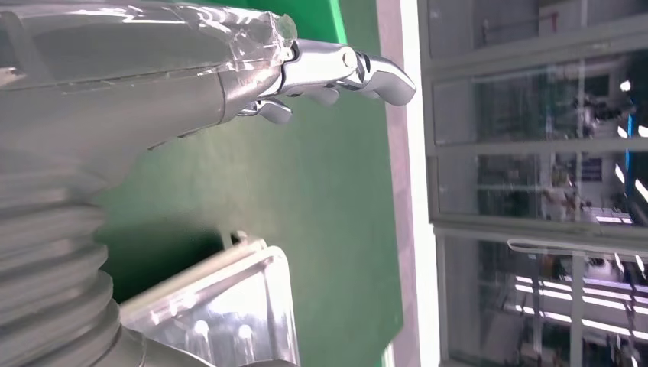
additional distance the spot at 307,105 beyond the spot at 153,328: 26 cm
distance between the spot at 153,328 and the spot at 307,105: 36 cm
